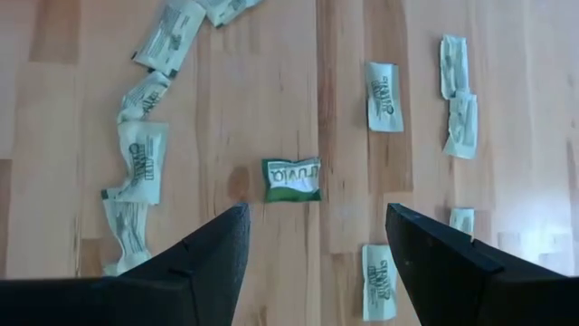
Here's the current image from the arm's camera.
Operator: From the camera's angle, does the pale green-and-white packet located at [384, 109] head right if it's pushed at the green packet located at [292, 177]?
Robot: no
Operator: Scanning the photo from the right edge inward, does the green packet located at [292, 177] show up earlier than the pale green-and-white packet located at [384, 109]?
Robot: no
